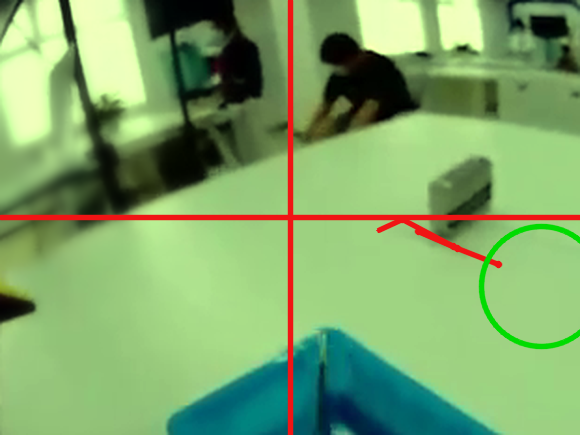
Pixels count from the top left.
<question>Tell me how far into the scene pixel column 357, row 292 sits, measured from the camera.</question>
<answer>Looks like 0.366 meters.</answer>
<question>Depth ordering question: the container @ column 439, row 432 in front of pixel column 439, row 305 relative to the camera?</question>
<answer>yes</answer>
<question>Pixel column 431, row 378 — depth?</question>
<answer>The camera is 0.250 meters from pixel column 431, row 378.</answer>
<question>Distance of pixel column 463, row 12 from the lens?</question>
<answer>Around 5.298 meters.</answer>
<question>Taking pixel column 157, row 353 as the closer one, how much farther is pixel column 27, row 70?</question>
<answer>Close to 2.663 meters.</answer>
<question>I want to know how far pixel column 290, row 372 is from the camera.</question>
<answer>Estimated at 0.229 meters.</answer>
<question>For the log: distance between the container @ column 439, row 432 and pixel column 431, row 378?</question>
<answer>Best guess: 0.082 meters.</answer>
